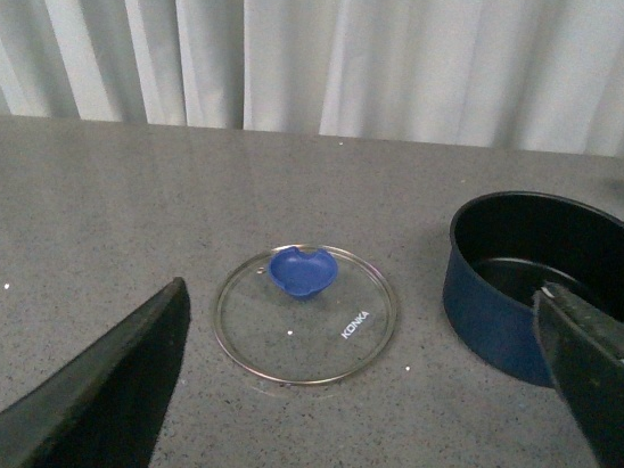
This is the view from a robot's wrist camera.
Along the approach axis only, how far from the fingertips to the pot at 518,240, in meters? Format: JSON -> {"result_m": 0.303}
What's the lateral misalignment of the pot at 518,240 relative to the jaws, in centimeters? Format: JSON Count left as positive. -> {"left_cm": -19.8}
